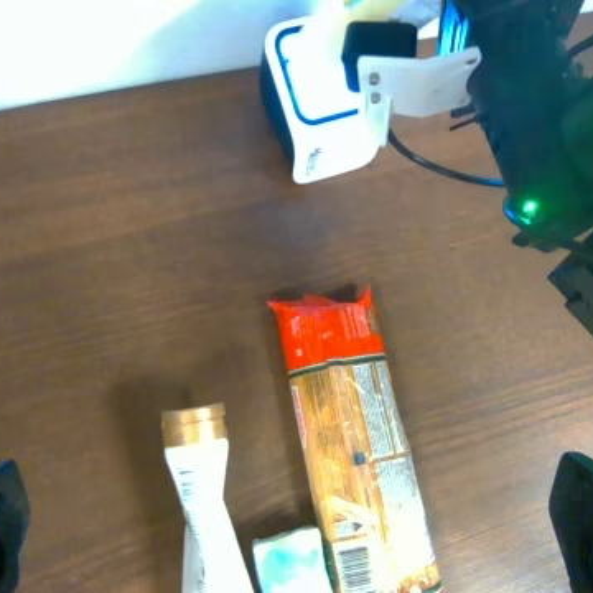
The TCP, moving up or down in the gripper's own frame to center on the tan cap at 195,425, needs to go 0.182 m down.
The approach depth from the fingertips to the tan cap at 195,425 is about 0.237 m.
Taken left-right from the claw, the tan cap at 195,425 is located 0.072 m to the left.
